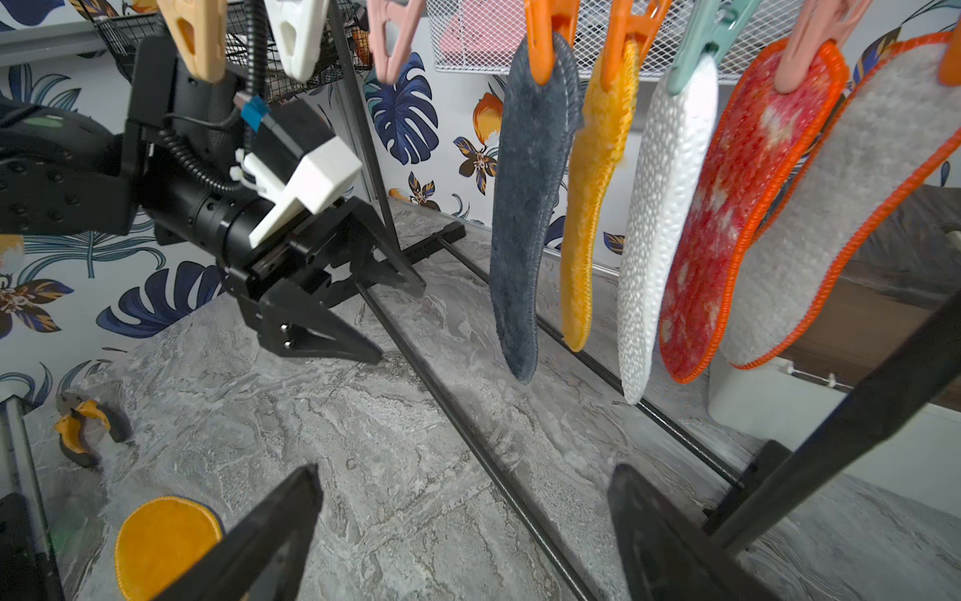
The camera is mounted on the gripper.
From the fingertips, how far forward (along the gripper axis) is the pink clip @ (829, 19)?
About 4.2 in
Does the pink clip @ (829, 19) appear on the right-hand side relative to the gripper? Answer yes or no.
Yes
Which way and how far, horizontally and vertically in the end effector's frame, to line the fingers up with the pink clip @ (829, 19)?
Right: 5.7 in, then up: 4.7 in
